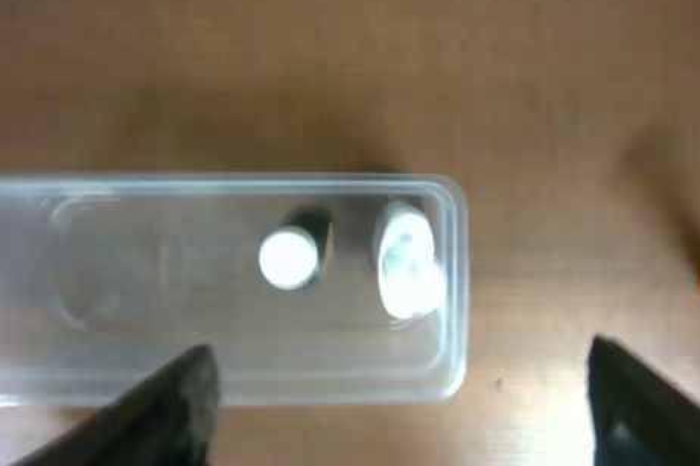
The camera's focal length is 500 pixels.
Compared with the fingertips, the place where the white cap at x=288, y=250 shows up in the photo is higher.
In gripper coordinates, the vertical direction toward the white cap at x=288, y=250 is down.
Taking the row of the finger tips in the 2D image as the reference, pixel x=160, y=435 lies below it.
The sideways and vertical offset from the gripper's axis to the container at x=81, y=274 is 10 inches to the left and 6 inches down.
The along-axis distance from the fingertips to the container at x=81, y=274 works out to 10 inches.
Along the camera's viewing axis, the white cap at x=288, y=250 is 11 inches out.
